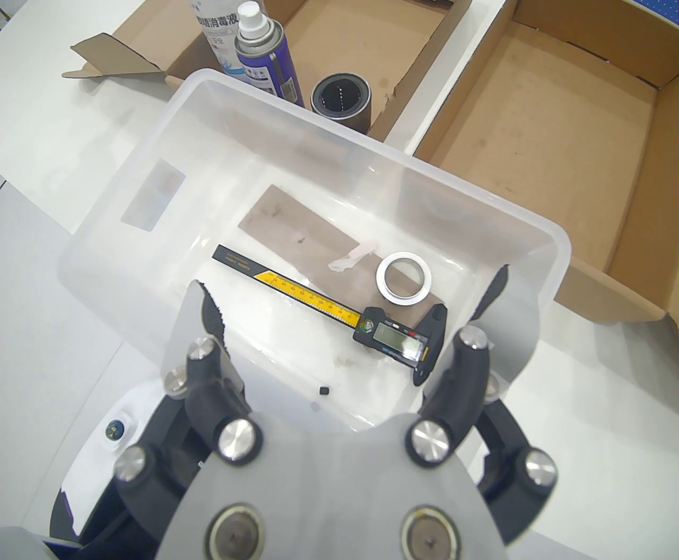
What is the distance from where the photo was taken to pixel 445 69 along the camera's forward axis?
28.8 cm

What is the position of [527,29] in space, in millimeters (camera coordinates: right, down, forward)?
(234, -299, 286)

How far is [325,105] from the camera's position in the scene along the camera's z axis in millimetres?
219

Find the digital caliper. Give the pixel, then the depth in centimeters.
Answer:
(329, 309), 23.3 centimeters

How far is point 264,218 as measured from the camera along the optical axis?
26.6 centimetres

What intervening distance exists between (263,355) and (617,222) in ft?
1.213

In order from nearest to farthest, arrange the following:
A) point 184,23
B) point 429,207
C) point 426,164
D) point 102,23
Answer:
point 426,164, point 429,207, point 184,23, point 102,23

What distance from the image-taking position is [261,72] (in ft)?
0.686

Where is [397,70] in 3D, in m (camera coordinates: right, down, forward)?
(0.069, -0.233, 0.287)

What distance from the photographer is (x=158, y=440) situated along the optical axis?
0.067 meters

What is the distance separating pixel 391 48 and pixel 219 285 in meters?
0.342

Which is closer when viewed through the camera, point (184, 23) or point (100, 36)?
point (100, 36)

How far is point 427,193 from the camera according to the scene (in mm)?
176

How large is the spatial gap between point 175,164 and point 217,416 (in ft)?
0.727

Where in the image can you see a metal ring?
[382,278]

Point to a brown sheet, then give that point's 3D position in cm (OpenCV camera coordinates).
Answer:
[296, 228], at (-4.3, -4.2, 26.0)

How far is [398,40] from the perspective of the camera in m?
0.297

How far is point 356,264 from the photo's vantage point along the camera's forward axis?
0.247 m

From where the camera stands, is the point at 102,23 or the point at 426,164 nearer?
the point at 426,164

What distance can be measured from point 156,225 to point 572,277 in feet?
1.145
